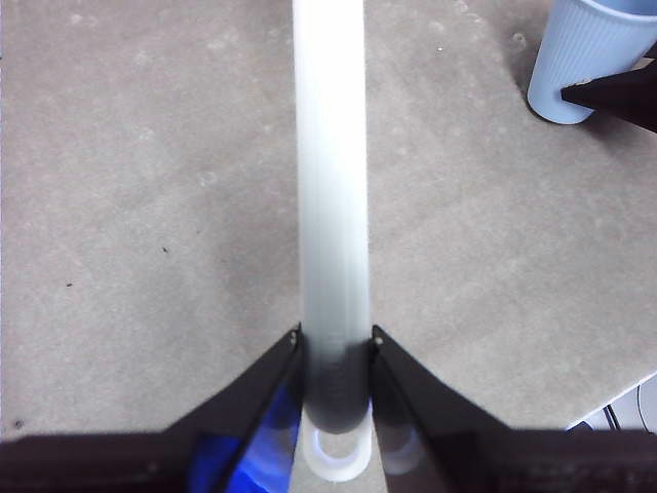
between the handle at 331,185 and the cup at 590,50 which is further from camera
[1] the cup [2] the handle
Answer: 1
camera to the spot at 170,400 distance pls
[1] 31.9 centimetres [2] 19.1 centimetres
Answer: 1
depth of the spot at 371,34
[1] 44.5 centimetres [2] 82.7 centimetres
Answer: 1
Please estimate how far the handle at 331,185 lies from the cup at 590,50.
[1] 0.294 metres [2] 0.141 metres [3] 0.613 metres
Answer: 1
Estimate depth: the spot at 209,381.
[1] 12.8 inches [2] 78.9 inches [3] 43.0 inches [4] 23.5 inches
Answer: 1
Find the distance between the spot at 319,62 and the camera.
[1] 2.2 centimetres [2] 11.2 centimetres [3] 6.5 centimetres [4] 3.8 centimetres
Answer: 2
